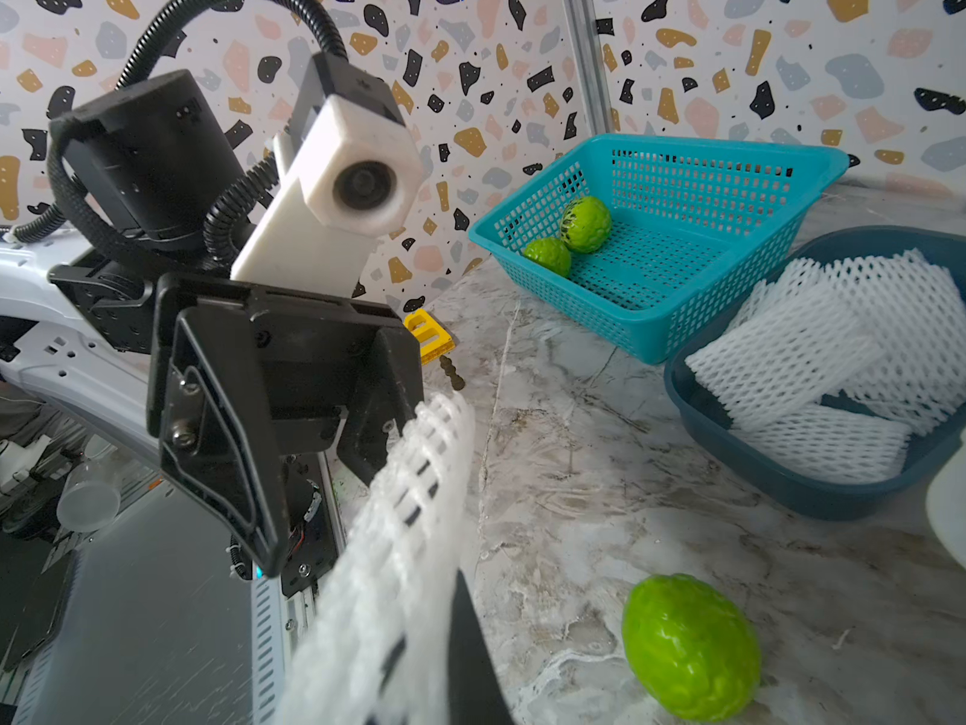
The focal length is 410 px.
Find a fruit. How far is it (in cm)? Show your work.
Position in the image: (686, 632)
Edges: (646, 688), (733, 604)
Size in pixels = √((733 - 646)² + (688 - 604)²) = 121 px
True size ≈ 7.0 cm
Distance from the camera = focal length × true size / size in pixels = 410 × 7.0 / 121 = 23.7 cm
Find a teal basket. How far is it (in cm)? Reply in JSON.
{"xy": [707, 202], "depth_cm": 50.7}
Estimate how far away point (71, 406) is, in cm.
38.7
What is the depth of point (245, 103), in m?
0.592
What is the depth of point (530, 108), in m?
0.738
